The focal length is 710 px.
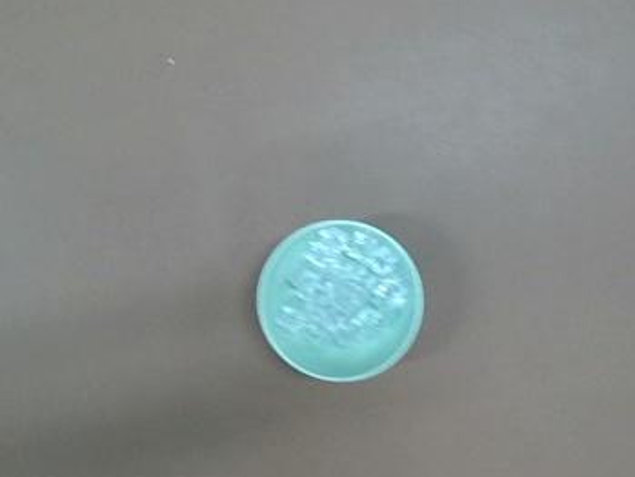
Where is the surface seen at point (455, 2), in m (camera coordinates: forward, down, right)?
(0.603, -0.204, 0.120)

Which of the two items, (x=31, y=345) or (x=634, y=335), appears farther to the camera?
(x=31, y=345)

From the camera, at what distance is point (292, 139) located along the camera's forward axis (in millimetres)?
625

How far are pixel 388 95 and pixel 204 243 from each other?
0.207 m

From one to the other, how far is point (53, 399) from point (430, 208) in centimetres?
37.9

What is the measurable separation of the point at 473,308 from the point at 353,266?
118mm

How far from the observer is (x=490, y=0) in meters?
0.600

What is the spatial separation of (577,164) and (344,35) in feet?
0.766

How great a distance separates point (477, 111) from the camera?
0.609 metres

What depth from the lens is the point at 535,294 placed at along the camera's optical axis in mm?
617

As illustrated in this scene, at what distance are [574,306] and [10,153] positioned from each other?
1.685 feet

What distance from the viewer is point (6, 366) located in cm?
66.3

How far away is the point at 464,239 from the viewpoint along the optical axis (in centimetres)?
61.8

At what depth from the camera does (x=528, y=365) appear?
0.622m

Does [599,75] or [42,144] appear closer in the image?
[599,75]

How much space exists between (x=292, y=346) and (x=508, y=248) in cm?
20.9

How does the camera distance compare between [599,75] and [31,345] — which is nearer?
[599,75]

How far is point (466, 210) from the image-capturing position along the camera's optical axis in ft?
2.022

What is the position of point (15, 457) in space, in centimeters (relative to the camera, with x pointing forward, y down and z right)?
(66.9, 19.9, -27.0)

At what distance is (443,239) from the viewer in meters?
0.620

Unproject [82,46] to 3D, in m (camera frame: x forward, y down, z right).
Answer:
(0.634, -0.163, -0.197)
